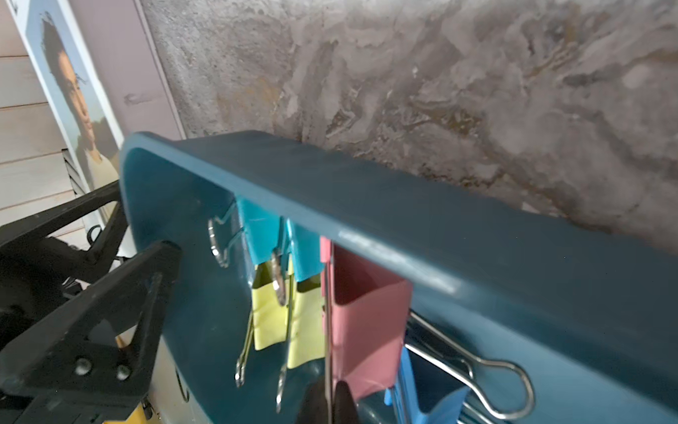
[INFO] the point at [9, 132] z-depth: 46.7 cm
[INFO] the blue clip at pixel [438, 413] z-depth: 13.6 cm
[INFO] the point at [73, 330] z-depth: 14.7 cm
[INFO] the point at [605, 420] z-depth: 11.3 cm
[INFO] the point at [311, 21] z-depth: 13.6 cm
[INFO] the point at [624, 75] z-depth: 8.4 cm
